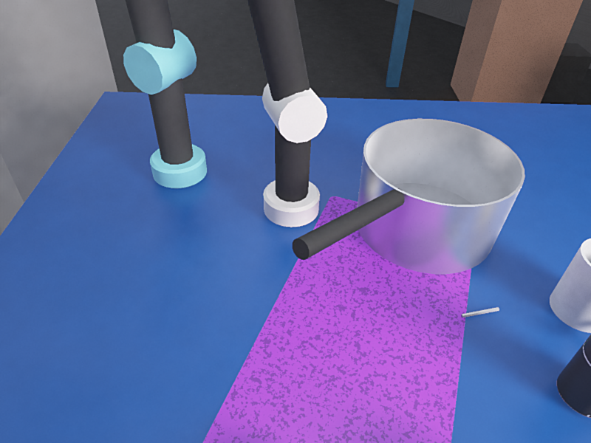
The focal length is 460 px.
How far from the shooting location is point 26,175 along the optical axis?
4.149ft

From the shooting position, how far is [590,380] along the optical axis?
421mm

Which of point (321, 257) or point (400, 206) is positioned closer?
point (400, 206)

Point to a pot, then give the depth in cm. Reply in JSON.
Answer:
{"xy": [433, 176], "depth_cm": 71.2}

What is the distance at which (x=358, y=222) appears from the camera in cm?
46.7

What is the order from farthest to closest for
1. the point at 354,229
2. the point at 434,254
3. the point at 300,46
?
the point at 434,254 > the point at 300,46 > the point at 354,229

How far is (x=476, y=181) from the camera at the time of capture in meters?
0.67

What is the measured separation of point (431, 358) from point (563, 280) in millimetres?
186

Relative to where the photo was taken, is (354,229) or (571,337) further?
(571,337)

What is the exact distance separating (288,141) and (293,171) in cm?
4.6

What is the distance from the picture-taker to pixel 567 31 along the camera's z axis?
1978 millimetres

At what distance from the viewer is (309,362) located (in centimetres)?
48.6

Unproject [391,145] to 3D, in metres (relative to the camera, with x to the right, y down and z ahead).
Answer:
(0.142, -0.112, 0.669)

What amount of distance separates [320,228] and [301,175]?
0.605ft

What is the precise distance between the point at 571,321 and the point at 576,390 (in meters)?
0.11

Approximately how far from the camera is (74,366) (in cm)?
47.6

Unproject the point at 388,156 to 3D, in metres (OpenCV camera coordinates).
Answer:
(0.140, -0.097, 0.681)

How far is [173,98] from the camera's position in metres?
0.63
